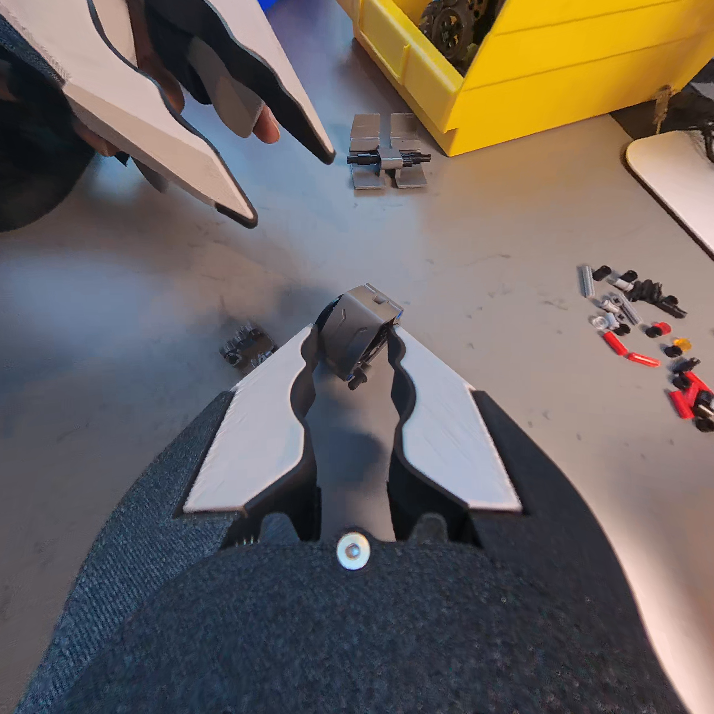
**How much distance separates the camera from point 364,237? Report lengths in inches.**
8.2

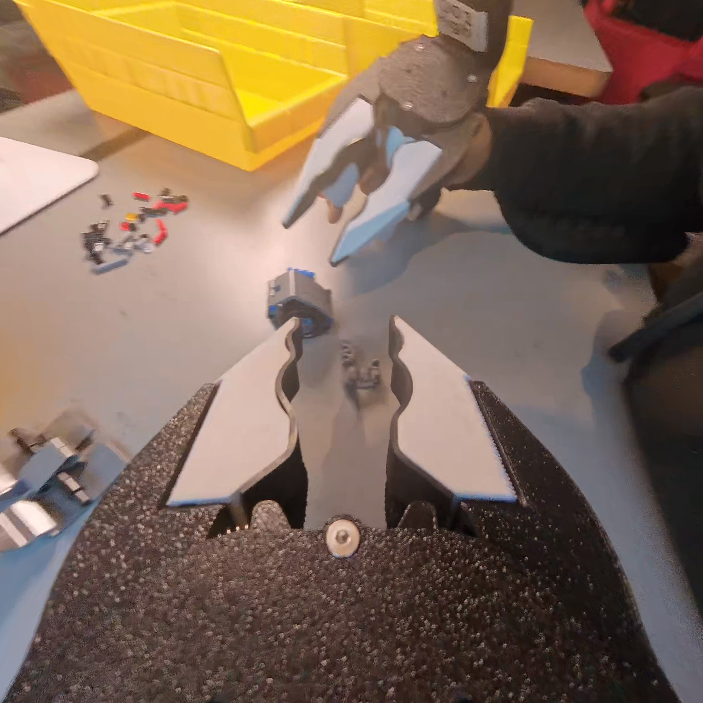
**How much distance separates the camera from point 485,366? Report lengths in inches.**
8.6

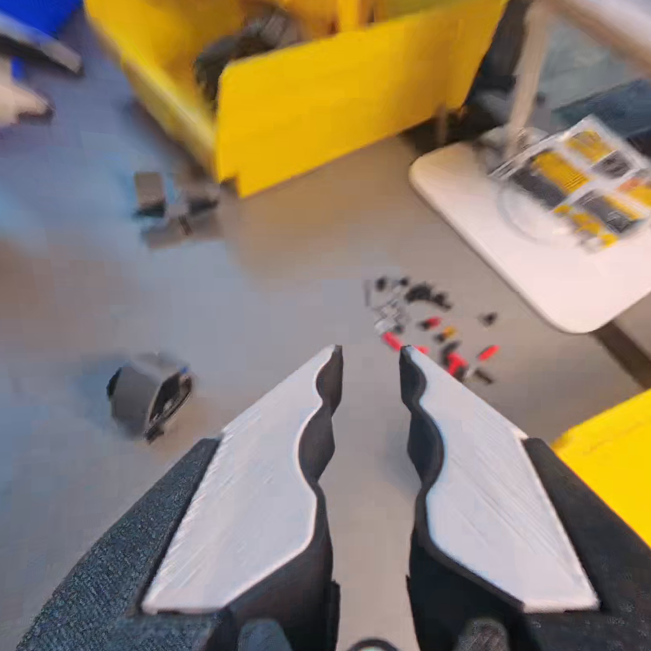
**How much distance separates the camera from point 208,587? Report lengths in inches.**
2.4

